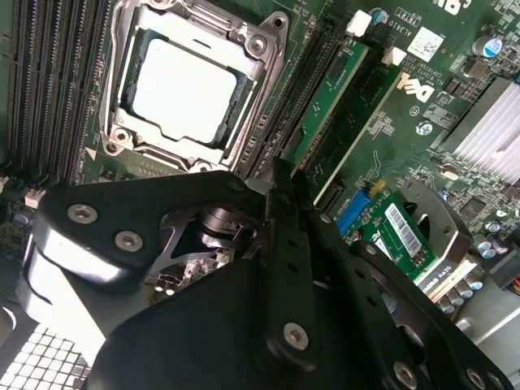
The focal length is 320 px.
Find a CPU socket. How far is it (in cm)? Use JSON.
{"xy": [196, 71], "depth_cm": 15.1}
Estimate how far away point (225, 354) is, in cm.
6.3
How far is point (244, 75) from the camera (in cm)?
15.3
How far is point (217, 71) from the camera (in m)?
0.151
